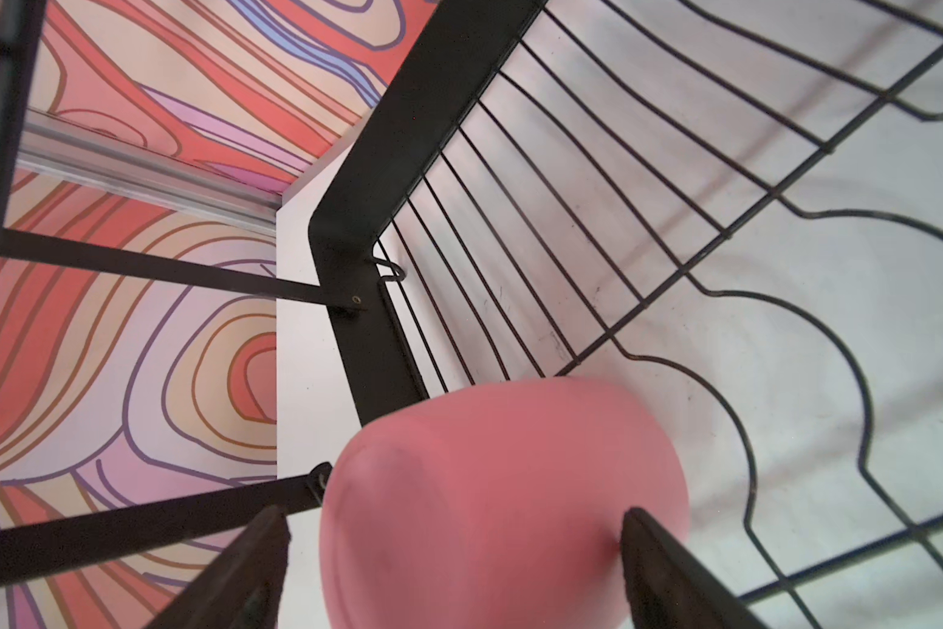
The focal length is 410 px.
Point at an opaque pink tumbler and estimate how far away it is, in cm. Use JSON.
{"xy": [496, 499], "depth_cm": 8.6}
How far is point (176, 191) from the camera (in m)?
0.425
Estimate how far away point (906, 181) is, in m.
0.117
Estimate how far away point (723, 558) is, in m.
0.136
